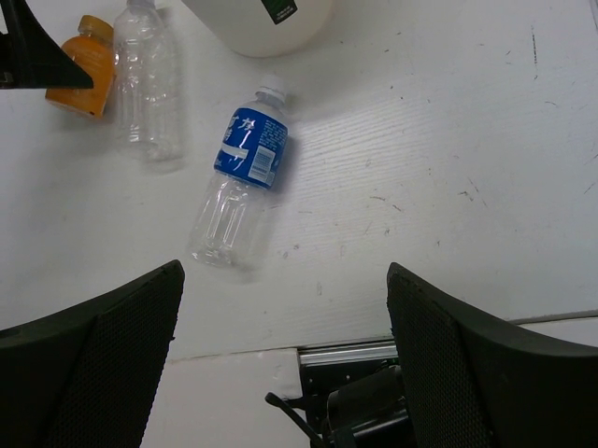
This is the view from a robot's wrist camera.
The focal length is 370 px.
How far forward until the jaws are level with the white cap at pixel 273,86 in millimeters? Answer in JSON. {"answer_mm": 272}
right shift needed to reach the blue-labelled bottle at pixel 248,161? Answer in JSON. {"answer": false}
how far from the orange bottle at pixel 90,49 are the gripper tips right now
Report lengths in millimeters. Answer in JSON. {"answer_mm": 445}
